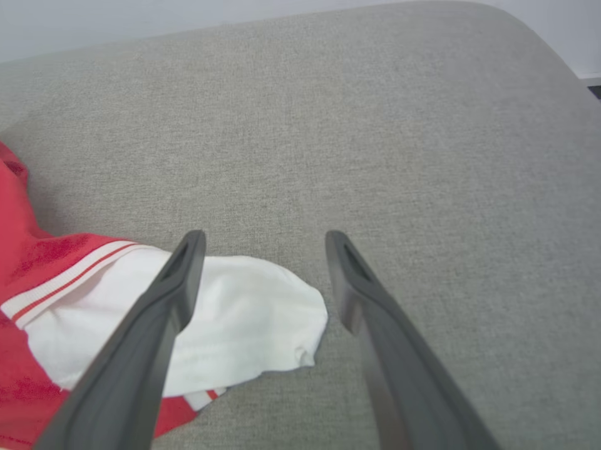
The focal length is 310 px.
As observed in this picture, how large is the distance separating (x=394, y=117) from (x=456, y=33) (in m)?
0.147

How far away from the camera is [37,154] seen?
217 mm

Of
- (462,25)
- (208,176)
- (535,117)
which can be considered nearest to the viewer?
(208,176)

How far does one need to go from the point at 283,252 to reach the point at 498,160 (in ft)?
0.518

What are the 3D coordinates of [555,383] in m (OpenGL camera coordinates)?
(0.120, -0.075, -0.153)

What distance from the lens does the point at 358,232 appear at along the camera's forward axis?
18.7 centimetres

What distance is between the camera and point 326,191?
199mm

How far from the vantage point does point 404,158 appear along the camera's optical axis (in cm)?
21.5

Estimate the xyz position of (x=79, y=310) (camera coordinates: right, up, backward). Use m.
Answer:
(-0.103, -0.040, -0.129)

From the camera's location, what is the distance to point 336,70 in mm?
263

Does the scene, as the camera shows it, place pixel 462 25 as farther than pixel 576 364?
Yes

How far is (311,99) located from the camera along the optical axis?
24.3 cm

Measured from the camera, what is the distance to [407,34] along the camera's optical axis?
0.974 ft

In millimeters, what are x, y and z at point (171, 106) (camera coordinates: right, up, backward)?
(-107, 99, -241)

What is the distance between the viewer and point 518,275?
0.177 meters

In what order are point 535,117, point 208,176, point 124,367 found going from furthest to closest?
point 535,117 > point 208,176 > point 124,367

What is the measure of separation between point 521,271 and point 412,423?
156 millimetres

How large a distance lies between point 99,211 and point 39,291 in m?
0.073

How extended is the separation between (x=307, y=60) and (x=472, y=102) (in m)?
0.138

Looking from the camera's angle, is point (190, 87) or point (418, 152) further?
point (190, 87)

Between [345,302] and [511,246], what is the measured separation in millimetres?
145

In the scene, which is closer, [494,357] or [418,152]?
[494,357]

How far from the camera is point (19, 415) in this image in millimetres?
125
